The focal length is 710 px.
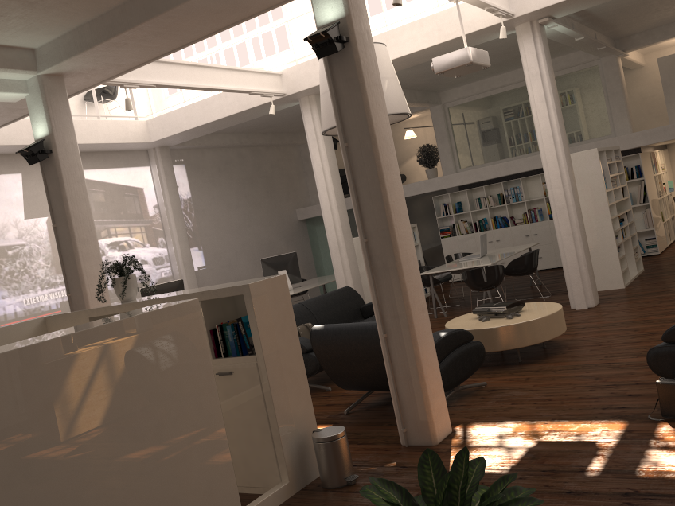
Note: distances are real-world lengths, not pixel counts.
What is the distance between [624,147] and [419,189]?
547 centimetres

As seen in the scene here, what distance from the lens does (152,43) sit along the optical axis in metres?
8.93

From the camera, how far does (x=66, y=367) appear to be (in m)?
4.65

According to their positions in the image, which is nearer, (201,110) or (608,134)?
(201,110)

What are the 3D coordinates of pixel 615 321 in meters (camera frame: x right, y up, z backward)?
(4.20, -1.03, -10.67)

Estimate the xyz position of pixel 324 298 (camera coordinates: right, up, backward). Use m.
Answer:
(-0.23, -0.78, -12.16)

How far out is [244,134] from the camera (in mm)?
19955

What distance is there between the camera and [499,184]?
19101mm

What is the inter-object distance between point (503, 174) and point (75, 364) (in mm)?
15044

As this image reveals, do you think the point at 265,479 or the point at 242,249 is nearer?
the point at 265,479

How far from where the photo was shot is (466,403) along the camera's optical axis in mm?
7992

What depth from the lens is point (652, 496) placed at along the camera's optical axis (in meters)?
4.90

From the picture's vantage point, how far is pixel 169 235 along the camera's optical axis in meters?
17.3

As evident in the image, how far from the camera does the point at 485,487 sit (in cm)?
442

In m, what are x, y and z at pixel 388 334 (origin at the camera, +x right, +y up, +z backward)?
(0.49, -0.80, -6.91)

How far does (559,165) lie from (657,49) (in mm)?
10469

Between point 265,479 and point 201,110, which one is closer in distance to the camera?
point 265,479

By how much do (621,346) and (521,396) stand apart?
2089mm

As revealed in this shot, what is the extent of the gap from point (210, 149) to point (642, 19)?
1113 cm

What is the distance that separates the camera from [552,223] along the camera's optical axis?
59.5 ft

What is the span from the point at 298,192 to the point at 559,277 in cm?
890

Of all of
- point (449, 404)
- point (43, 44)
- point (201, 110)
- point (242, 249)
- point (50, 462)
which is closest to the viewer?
point (50, 462)

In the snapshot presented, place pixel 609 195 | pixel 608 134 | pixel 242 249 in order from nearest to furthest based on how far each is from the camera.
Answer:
pixel 609 195 < pixel 608 134 < pixel 242 249
